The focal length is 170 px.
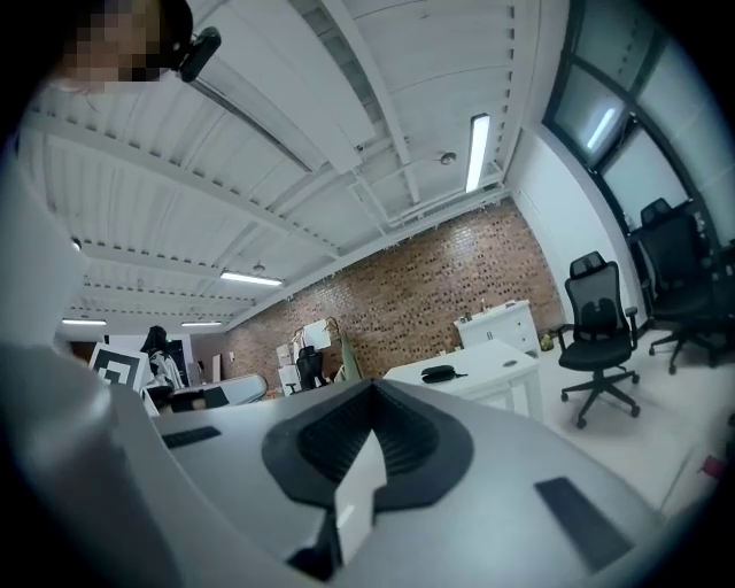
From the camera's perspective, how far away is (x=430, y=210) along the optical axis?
2669 mm

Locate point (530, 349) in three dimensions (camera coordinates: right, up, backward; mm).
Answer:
(1980, -678, -1668)

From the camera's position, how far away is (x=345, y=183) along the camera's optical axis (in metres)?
1.89

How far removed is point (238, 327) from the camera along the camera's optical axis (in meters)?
4.75

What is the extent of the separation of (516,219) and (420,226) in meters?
1.59

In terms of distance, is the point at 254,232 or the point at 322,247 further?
the point at 322,247

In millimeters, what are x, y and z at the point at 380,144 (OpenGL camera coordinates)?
(100, 1607, -1501)

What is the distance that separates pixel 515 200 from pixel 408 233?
1904 millimetres

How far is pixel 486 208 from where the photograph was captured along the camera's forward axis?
238.0cm

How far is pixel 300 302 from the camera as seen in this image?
368.4 cm

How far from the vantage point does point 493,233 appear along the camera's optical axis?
2.33 meters

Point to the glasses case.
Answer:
[443, 374]

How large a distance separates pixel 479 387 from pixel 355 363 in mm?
2379

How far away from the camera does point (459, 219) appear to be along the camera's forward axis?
2.54 metres

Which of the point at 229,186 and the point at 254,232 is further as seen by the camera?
the point at 254,232

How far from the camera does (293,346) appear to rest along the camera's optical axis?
3.32 m

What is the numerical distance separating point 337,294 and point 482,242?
2707 millimetres

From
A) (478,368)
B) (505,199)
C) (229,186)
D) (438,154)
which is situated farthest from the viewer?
(505,199)
